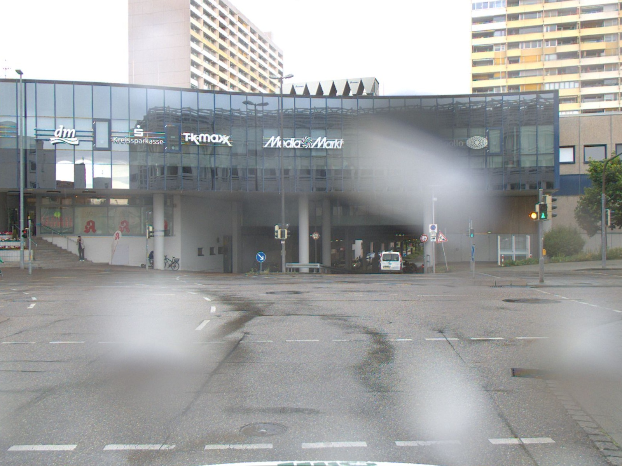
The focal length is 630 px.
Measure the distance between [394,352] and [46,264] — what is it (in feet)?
129

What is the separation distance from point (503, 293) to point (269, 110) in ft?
103

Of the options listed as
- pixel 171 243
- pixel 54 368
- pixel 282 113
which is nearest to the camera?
pixel 54 368

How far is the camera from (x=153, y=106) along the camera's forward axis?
43564 mm

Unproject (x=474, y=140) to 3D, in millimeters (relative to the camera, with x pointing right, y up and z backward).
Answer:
(12235, 6593, -47208)

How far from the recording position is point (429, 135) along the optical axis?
47811mm

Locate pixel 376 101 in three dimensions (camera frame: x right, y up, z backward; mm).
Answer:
(4983, 9547, -47803)

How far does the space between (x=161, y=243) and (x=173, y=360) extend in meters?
39.9

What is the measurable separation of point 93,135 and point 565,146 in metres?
37.9

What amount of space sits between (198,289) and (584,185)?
41.1 m

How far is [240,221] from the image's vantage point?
2371 inches

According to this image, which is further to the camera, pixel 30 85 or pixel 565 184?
pixel 565 184

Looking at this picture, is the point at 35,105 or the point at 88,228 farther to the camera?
the point at 88,228

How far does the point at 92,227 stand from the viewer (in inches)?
1857

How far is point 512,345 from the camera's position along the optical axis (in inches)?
353

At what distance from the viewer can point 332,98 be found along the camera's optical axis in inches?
1865

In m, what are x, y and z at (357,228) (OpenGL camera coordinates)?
(5.03, 0.49, -67.72)

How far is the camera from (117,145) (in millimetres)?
42745

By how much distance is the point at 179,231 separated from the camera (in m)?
49.4

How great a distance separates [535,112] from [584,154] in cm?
890

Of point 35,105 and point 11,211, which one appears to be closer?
point 35,105

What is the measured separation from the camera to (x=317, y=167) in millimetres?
47283

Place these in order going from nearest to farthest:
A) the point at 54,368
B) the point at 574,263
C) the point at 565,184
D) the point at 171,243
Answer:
the point at 54,368, the point at 574,263, the point at 171,243, the point at 565,184
